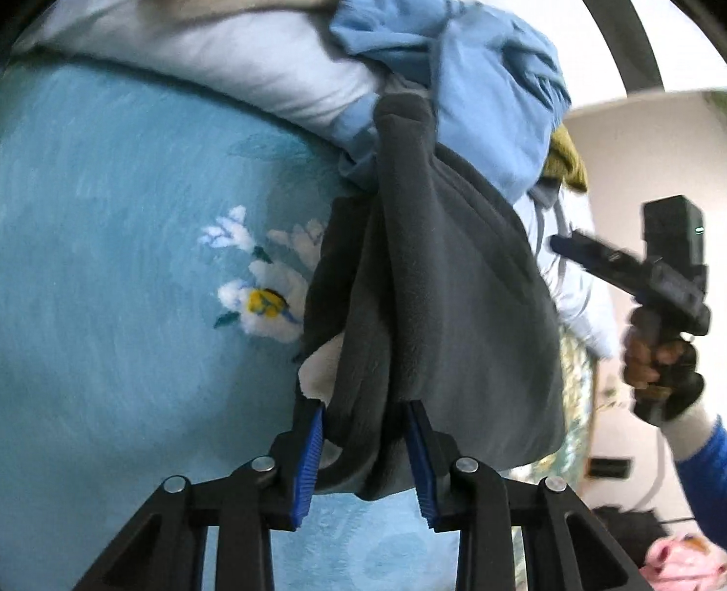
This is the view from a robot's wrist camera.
<question>Is the distance from the camera to the spot at (420, 165) smaller than the distance from the camera to the spot at (338, 285)? Answer yes or no.</question>
<answer>Yes.</answer>
<question>Is the spot at (453, 100) farther from the camera than the spot at (133, 330), or is it the other way around?</question>
<answer>spot at (453, 100)</answer>
<question>Tell me the distance between the camera and the spot at (521, 299). Report lengths in inches. Number only.</question>
<answer>8</answer>
<question>Compare the depth of the spot at (169, 485) and the spot at (393, 171). Which is farther?</question>
<answer>spot at (393, 171)</answer>
<question>how far away is the spot at (169, 485) from the spot at (133, 330)
Report lengths in inches. Number only.</question>
<answer>4</answer>
<question>Please determine how far apart the spot at (393, 171) and the spot at (338, 285) are. Report lengths in inches. Number only.</question>
<answer>3</answer>
